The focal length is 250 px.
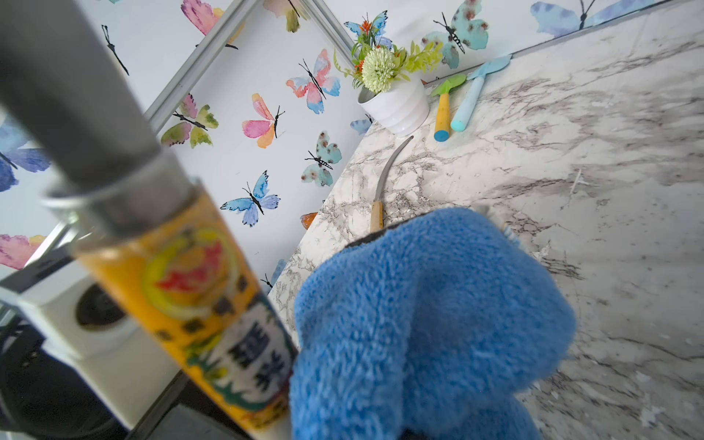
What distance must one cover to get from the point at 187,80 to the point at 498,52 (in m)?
0.618

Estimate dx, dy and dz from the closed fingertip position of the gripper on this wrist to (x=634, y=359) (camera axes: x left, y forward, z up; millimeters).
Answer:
(-200, 80, -44)

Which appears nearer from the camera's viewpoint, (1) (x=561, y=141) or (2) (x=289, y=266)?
(1) (x=561, y=141)

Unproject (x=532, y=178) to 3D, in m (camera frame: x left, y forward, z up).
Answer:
(-0.215, 0.295, 0.045)

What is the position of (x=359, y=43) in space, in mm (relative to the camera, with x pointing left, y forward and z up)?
(-11, 453, 301)

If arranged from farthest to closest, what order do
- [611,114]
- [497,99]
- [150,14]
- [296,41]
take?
[296,41]
[150,14]
[497,99]
[611,114]

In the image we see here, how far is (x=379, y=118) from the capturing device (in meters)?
0.511

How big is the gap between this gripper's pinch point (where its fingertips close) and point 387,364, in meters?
0.044

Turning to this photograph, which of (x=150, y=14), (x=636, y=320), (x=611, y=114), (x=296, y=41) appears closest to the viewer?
(x=636, y=320)

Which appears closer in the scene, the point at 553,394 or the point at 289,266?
the point at 553,394

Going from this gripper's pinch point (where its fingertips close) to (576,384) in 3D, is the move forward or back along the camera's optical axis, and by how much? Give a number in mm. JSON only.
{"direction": "forward", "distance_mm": 94}

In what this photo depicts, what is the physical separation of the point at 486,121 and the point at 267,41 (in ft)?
1.736

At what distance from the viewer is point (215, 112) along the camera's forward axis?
57.0 cm

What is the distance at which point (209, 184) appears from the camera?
59.0cm

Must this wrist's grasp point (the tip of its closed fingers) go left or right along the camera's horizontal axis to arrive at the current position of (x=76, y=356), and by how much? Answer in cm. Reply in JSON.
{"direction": "left", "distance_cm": 10.3}

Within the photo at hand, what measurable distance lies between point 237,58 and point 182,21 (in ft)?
0.364

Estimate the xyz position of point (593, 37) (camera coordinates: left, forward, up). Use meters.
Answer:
(-0.327, 0.335, 0.231)

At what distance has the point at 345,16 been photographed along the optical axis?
0.616 m

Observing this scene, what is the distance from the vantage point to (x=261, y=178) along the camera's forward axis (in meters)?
0.645

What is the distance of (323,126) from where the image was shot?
70.2 cm

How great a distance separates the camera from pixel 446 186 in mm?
386

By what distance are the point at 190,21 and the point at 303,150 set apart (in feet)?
1.111

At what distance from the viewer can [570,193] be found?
258 mm

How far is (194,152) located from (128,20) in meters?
0.243

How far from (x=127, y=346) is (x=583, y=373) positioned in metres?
0.293

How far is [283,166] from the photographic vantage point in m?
0.668

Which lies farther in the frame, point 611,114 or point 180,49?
point 180,49
